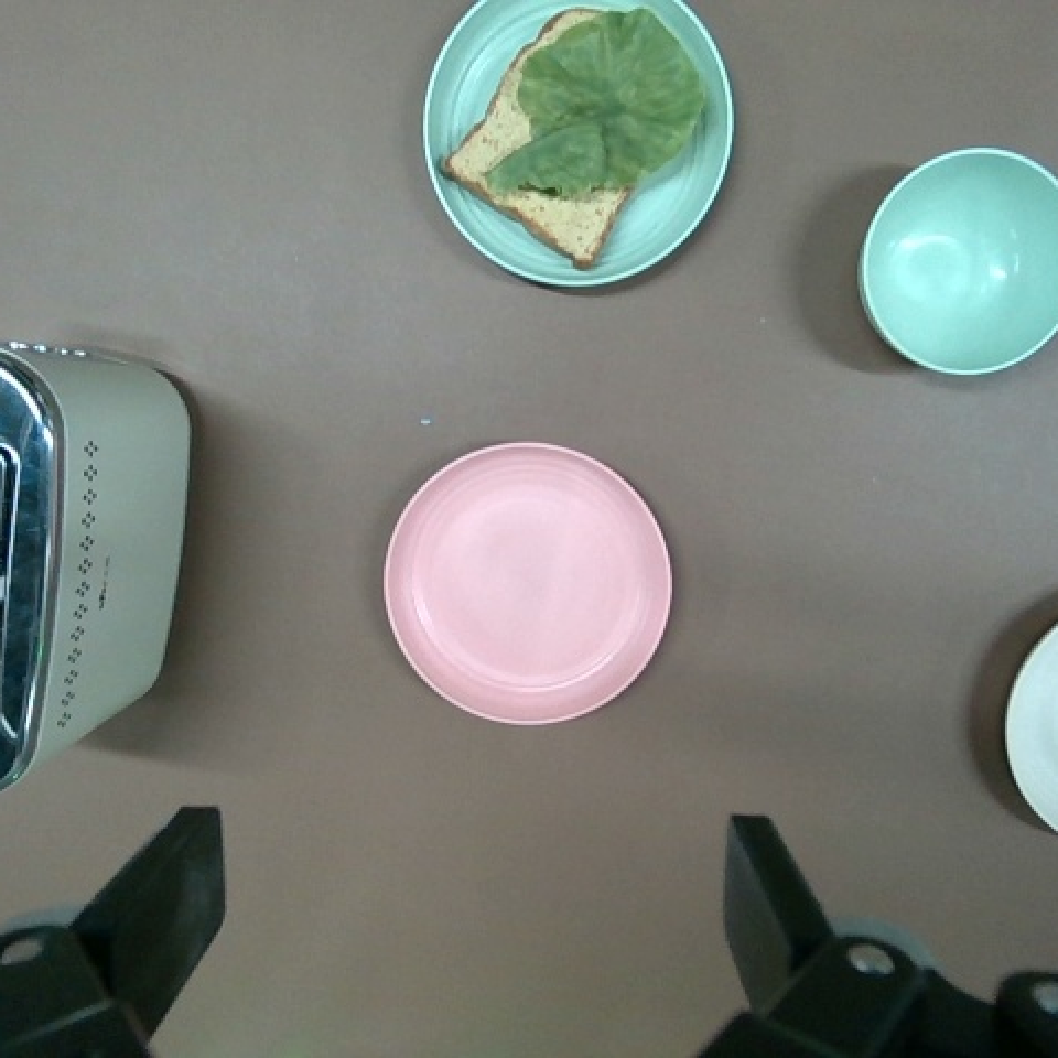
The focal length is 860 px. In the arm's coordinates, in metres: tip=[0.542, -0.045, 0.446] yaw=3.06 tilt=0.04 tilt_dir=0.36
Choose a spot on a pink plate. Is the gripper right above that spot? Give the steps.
Pink plate: at (530, 560)
Spot straight below the gripper: (539, 559)
Gap right in the picture ≈ -0.007 m
Gap up in the picture ≈ -0.001 m
Picture right, in the arm's axes = (cos(yaw), sin(yaw)) = (cos(3.06), sin(3.06)) = (-0.997, 0.082)
Picture up, in the arm's axes = (-sin(yaw), cos(yaw)) = (-0.082, -0.997)
Move = gap right × picture right + gap up × picture up = -0.007 × (-0.997, 0.082) + (-0.001) × (-0.082, -0.997) = (0.007, 0.000) m
New position = tip + move = (0.542, -0.045) + (0.007, 0.000) = (0.549, -0.045) m
Length of the move = √(0.007² + 0.000²) = 0.007 m
Lined up (within 0.02 m)? 0.007 < 0.02, so yes
